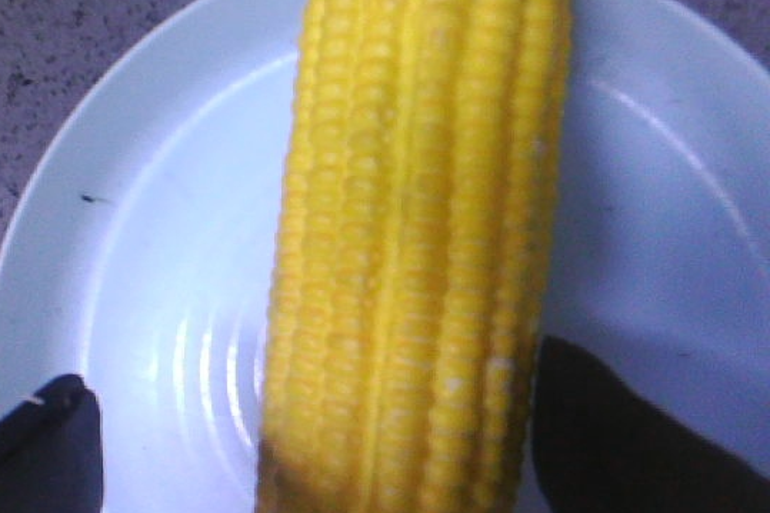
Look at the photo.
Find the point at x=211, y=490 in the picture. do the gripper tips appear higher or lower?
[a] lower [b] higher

[b] higher

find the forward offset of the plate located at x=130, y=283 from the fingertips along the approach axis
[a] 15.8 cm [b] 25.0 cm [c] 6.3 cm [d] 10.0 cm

[c] 6.3 cm

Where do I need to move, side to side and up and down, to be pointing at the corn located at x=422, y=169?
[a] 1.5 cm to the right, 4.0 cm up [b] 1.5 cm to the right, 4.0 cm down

[a] 1.5 cm to the right, 4.0 cm up

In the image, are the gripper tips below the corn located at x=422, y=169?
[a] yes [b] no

[a] yes

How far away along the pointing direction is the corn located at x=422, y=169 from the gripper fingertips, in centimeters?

1.0 cm

